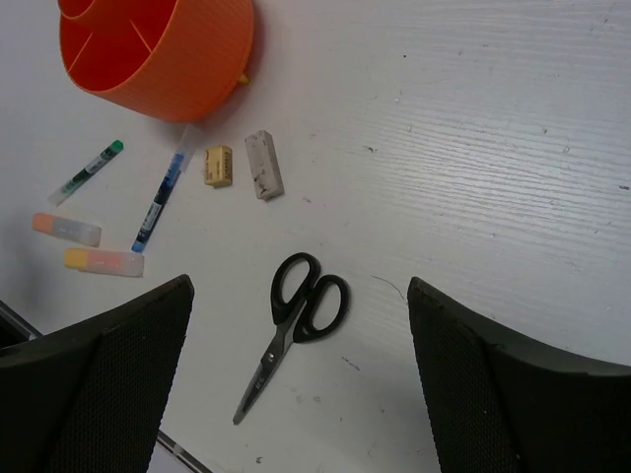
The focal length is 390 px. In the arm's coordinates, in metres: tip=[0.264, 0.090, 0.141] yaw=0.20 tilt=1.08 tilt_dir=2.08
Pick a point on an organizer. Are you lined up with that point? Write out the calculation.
Organizer: pixel (158, 50)
Spot straight below the gripper: (400, 286)
Gap right in the picture ≈ -0.136 m
Gap up in the picture ≈ 0.157 m
Picture right, in the arm's axes = (cos(yaw), sin(yaw)) = (cos(0.20), sin(0.20)) = (0.980, 0.199)
Picture up, in the arm's axes = (-sin(yaw), cos(yaw)) = (-0.199, 0.980)
Move = gap right * picture right + gap up * picture up = -0.136 * (0.980, 0.199) + 0.157 * (-0.199, 0.980) = (-0.165, 0.127) m
Goal = tip + move = (0.264, 0.090) + (-0.165, 0.127) = (0.099, 0.217) m
Length of the move = sqrt((-0.165)^2 + 0.127^2) = 0.208 m
Lined up (within 0.02 m)? 0.208 >= 0.02, so no
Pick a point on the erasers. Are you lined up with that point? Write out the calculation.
Erasers: pixel (218, 166)
Spot straight below the gripper: (400, 286)
Gap right in the picture ≈ -0.155 m
Gap up in the picture ≈ 0.102 m
Picture right, in the arm's axes = (cos(yaw), sin(yaw)) = (cos(0.20), sin(0.20)) = (0.980, 0.199)
Picture up, in the arm's axes = (-sin(yaw), cos(yaw)) = (-0.199, 0.980)
Move = gap right * picture right + gap up * picture up = -0.155 * (0.980, 0.199) + 0.102 * (-0.199, 0.980) = (-0.172, 0.069) m
Goal = tip + move = (0.264, 0.090) + (-0.172, 0.069) = (0.092, 0.159) m
Length of the move = sqrt((-0.172)^2 + 0.069^2) = 0.185 m
Lined up (within 0.02 m)? 0.185 >= 0.02, so no
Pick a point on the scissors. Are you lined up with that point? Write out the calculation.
Scissors: pixel (296, 320)
Spot straight below the gripper: (400, 286)
Gap right in the picture ≈ -0.082 m
Gap up in the picture ≈ -0.027 m
Picture right, in the arm's axes = (cos(yaw), sin(yaw)) = (cos(0.20), sin(0.20)) = (0.980, 0.199)
Picture up, in the arm's axes = (-sin(yaw), cos(yaw)) = (-0.199, 0.980)
Move = gap right * picture right + gap up * picture up = -0.082 * (0.980, 0.199) + (-0.027) * (-0.199, 0.980) = (-0.075, -0.043) m
Goal = tip + move = (0.264, 0.090) + (-0.075, -0.043) = (0.189, 0.047) m
Length of the move = sqrt((-0.075)^2 + (-0.043)^2) = 0.086 m
Lined up (within 0.02 m)? 0.086 >= 0.02, so no
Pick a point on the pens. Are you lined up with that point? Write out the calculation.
Pens: pixel (161, 198)
Spot straight below the gripper: (400, 286)
Gap right in the picture ≈ -0.236 m
Gap up in the picture ≈ 0.083 m
Picture right, in the arm's axes = (cos(yaw), sin(yaw)) = (cos(0.20), sin(0.20)) = (0.980, 0.199)
Picture up, in the arm's axes = (-sin(yaw), cos(yaw)) = (-0.199, 0.980)
Move = gap right * picture right + gap up * picture up = -0.236 * (0.980, 0.199) + 0.083 * (-0.199, 0.980) = (-0.248, 0.034) m
Goal = tip + move = (0.264, 0.090) + (-0.248, 0.034) = (0.016, 0.124) m
Length of the move = sqrt((-0.248)^2 + 0.034^2) = 0.250 m
Lined up (within 0.02 m)? 0.250 >= 0.02, so no
